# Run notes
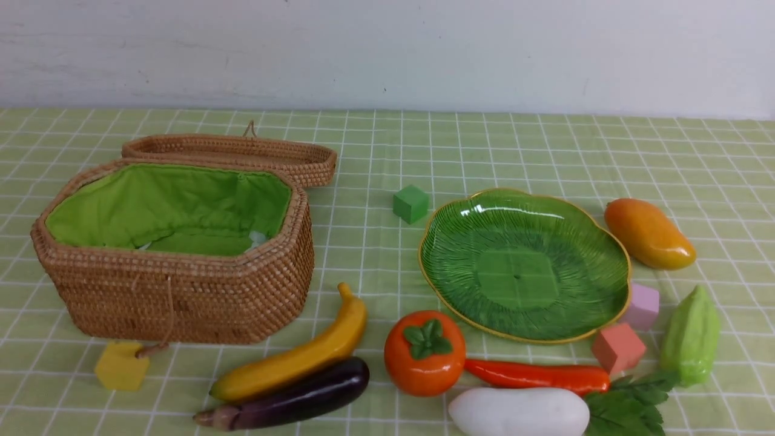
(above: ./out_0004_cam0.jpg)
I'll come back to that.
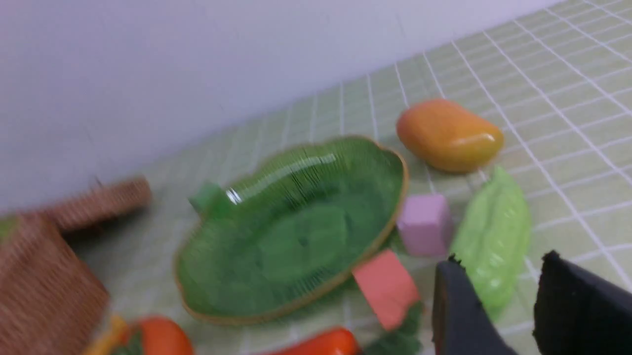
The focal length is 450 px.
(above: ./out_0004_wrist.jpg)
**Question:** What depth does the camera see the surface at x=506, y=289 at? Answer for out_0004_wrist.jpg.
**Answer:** approximately 0.282m

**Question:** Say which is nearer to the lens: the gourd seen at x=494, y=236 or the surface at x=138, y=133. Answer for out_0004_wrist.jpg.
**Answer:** the gourd seen at x=494, y=236

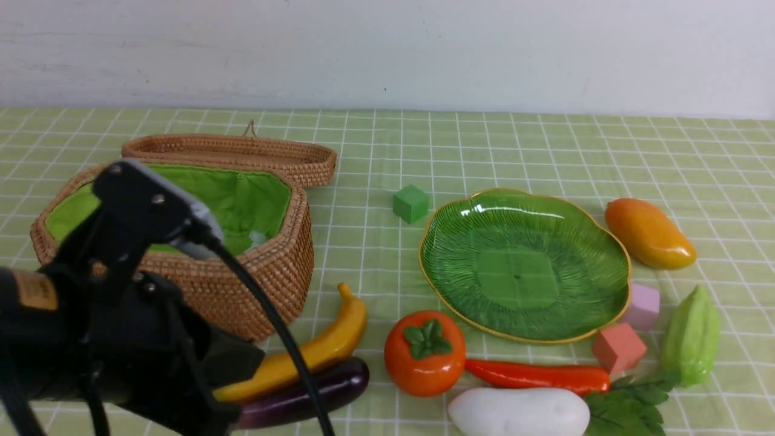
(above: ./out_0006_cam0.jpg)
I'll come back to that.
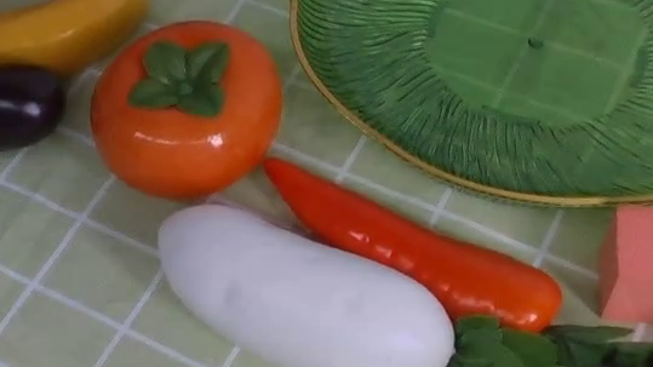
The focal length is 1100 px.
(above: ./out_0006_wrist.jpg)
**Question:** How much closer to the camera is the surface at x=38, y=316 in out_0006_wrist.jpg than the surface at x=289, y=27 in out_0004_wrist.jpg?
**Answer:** 0.253m

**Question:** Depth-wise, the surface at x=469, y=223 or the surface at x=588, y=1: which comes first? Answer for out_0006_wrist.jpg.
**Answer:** the surface at x=469, y=223

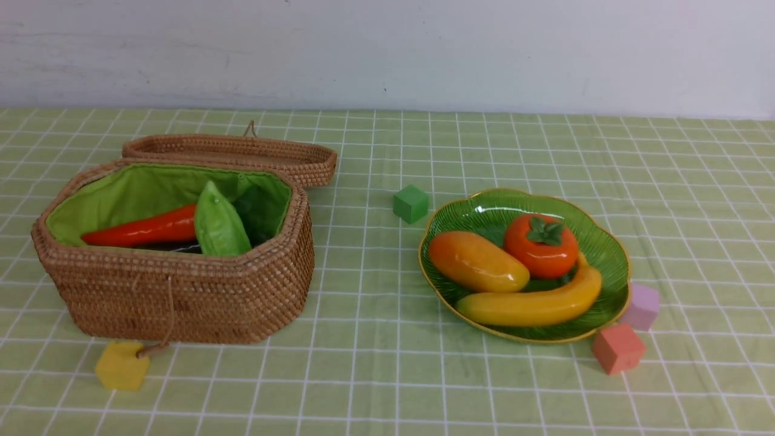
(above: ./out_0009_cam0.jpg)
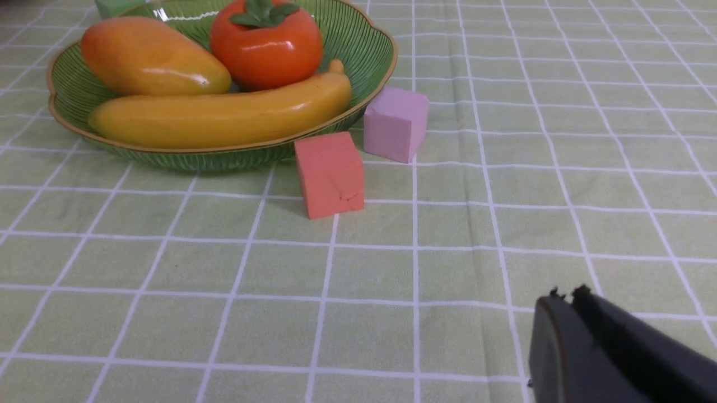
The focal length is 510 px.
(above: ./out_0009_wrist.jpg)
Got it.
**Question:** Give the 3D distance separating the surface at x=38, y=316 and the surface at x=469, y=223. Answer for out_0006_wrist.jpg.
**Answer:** approximately 0.197m

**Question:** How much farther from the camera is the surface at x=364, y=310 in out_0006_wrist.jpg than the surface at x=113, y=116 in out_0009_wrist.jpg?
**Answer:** 0.091m

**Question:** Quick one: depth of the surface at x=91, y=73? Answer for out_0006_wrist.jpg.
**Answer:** approximately 0.548m

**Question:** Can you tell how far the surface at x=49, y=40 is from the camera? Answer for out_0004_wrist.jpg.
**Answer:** approximately 0.717m

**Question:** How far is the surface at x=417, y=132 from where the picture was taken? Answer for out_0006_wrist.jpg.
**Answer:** approximately 0.525m

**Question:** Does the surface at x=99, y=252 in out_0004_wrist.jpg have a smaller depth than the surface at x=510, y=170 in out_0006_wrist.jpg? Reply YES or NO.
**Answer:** NO

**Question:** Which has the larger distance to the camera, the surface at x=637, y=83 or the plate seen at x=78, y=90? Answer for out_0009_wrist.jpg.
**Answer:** the surface at x=637, y=83

